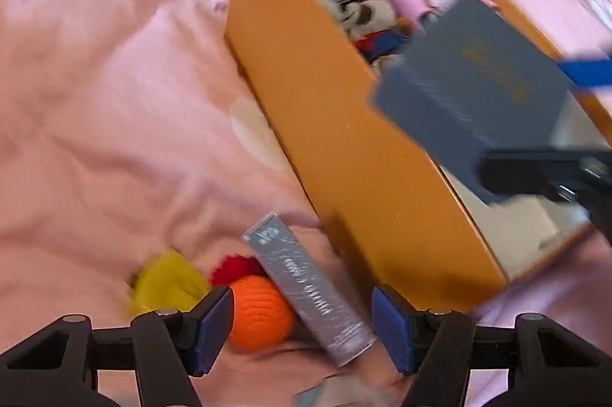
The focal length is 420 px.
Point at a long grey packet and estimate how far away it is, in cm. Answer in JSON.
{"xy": [306, 288], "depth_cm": 21.2}
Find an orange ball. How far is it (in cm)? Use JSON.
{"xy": [257, 314], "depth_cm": 21.0}
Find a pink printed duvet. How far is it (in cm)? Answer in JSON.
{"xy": [46, 72], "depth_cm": 26.9}
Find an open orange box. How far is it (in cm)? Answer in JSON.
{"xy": [340, 132], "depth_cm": 23.1}
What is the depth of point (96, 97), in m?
0.268
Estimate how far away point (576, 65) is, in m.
0.161
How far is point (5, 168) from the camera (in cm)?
21.8
